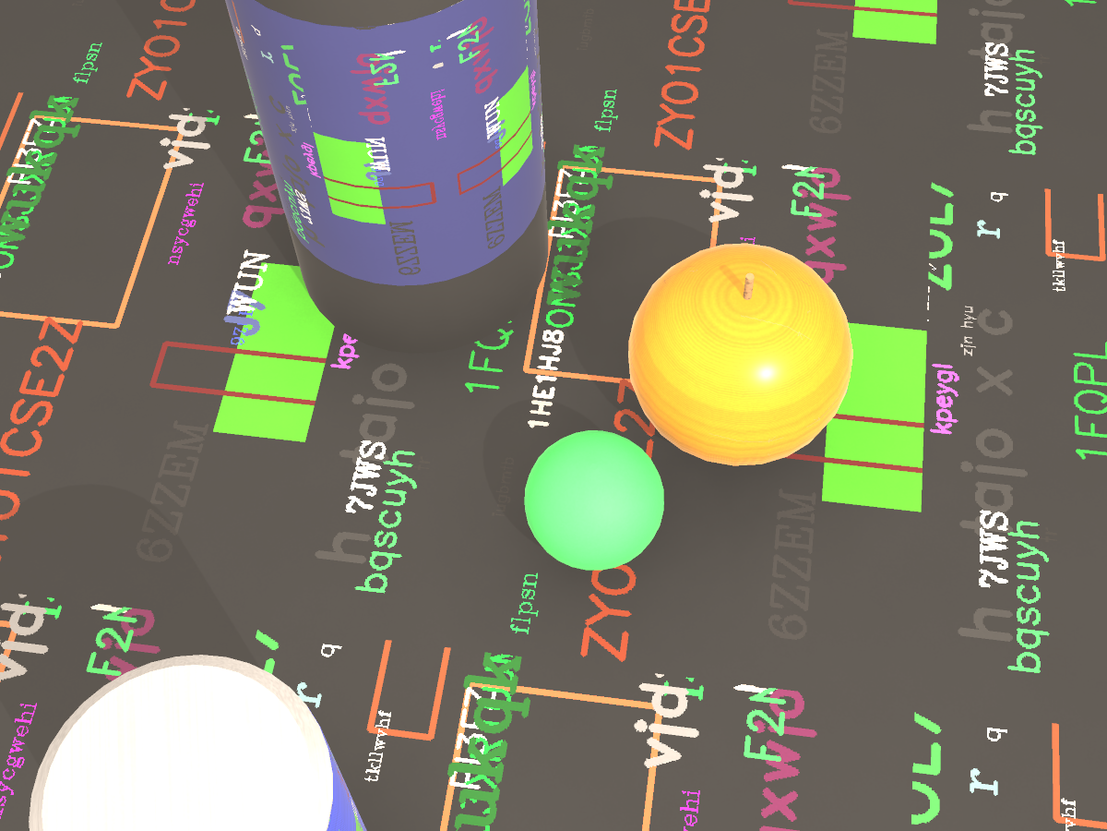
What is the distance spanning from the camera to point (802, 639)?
1.606 feet

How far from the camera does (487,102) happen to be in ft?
1.492

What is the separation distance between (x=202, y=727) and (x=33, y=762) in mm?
150

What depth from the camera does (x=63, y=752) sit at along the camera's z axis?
1.150 feet

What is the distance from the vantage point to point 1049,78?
0.601m

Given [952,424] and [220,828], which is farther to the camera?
[952,424]

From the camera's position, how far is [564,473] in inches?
18.68

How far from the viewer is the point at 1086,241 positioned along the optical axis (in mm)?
562

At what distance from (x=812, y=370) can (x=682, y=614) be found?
0.085 meters

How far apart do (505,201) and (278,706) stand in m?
0.199

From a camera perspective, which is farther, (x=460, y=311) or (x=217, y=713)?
(x=460, y=311)

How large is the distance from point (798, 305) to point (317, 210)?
148 mm

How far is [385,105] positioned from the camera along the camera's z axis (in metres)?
0.438

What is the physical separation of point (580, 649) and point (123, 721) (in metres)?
0.171

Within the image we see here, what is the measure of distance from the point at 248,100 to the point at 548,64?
0.114 m

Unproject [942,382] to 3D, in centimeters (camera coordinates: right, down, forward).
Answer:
(13.0, -1.1, 53.5)

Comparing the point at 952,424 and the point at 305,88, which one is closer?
the point at 305,88

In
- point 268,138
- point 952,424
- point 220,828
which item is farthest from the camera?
point 952,424

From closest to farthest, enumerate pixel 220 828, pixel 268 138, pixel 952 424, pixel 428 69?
pixel 220 828 → pixel 428 69 → pixel 268 138 → pixel 952 424

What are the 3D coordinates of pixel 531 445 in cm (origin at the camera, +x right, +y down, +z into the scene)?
(-0.7, 1.0, 52.7)

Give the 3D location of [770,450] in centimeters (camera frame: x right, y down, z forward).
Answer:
(6.6, 1.0, 48.7)

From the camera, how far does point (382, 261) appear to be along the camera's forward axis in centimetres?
50.1

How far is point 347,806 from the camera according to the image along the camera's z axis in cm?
37.0
